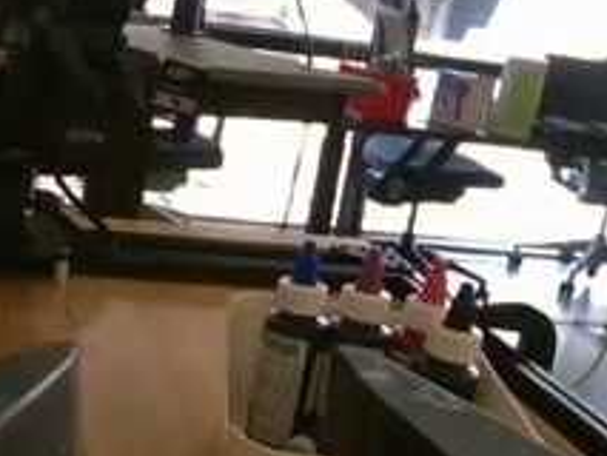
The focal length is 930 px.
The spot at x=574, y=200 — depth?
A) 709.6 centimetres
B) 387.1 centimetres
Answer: B
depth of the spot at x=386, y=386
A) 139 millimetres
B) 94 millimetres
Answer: B
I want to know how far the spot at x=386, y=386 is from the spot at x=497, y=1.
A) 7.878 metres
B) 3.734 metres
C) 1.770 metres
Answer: B
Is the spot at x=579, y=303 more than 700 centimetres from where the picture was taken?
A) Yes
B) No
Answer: B
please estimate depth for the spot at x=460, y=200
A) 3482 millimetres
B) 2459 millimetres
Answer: A
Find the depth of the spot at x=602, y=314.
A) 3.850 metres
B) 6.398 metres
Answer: A
